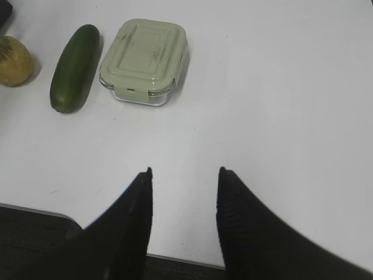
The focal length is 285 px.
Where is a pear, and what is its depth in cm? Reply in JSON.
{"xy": [14, 61], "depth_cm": 40.3}
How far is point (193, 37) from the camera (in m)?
0.515
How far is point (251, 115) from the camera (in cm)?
42.3
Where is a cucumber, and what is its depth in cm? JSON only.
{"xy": [74, 66], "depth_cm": 41.3}
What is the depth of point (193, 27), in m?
0.531
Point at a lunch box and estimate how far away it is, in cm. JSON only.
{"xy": [144, 60], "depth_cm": 39.6}
